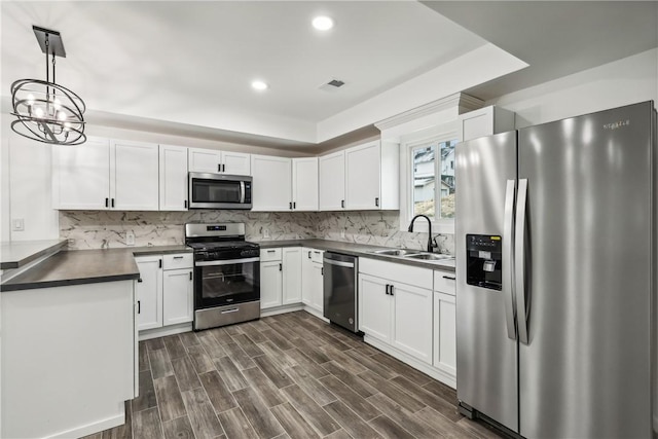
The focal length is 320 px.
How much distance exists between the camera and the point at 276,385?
8.11 ft

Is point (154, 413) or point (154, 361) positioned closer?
point (154, 413)

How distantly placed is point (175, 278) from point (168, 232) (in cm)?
75

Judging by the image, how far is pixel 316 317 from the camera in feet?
13.5

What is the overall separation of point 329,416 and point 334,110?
3.25m

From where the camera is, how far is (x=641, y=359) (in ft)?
4.56

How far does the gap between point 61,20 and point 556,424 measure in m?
3.75

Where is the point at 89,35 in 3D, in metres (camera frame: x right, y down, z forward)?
(-1.68, -1.29, 2.25)

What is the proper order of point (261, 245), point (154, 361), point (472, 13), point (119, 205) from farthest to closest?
point (261, 245)
point (119, 205)
point (154, 361)
point (472, 13)

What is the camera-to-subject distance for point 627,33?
1.80m

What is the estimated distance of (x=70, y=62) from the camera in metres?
2.62

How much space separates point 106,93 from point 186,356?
2.66 m

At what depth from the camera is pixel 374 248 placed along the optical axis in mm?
3686

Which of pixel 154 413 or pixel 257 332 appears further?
pixel 257 332

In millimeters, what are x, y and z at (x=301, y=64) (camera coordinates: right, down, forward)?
(-233, -1330, 2744)

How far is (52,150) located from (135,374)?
2.54 meters

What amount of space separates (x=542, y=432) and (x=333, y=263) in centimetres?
232

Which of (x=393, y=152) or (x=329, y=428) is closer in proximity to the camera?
(x=329, y=428)

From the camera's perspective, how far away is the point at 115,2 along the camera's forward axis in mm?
1931

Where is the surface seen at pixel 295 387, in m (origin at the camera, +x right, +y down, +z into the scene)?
(-0.25, 1.28, 2.44)

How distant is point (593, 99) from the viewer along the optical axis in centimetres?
221

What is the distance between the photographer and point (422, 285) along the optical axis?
2611 millimetres

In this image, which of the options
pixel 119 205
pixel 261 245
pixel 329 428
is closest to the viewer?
pixel 329 428
